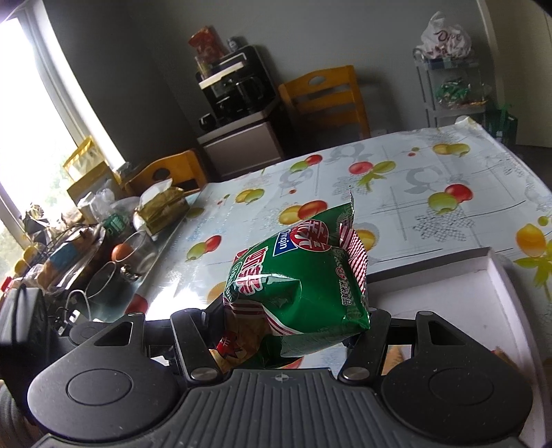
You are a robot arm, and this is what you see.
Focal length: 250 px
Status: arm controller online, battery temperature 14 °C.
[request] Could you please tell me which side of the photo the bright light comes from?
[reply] The left side
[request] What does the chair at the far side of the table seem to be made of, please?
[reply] It seems to be made of wood.
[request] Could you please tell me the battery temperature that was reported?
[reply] 14 °C
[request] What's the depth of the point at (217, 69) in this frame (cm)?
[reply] 120.6 cm
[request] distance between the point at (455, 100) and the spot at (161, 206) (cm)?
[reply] 144.9 cm
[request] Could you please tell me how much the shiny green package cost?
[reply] I'm sorry, but the photo can't show what the package cost.
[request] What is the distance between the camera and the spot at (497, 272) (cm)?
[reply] 22.1 cm
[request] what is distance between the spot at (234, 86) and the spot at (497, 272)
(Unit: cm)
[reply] 144.1 cm
